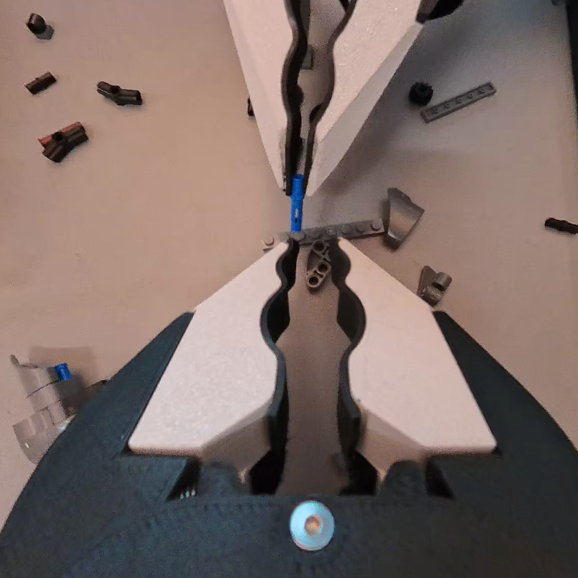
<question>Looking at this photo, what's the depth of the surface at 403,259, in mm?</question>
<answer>Approximately 182 mm.</answer>
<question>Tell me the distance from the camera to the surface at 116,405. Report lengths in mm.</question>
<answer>Approximately 74 mm.</answer>
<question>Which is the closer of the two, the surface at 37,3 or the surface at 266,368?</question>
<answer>The surface at 266,368.</answer>
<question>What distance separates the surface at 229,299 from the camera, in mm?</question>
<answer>Approximately 101 mm.</answer>
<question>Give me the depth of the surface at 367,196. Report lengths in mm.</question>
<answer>Approximately 191 mm.</answer>
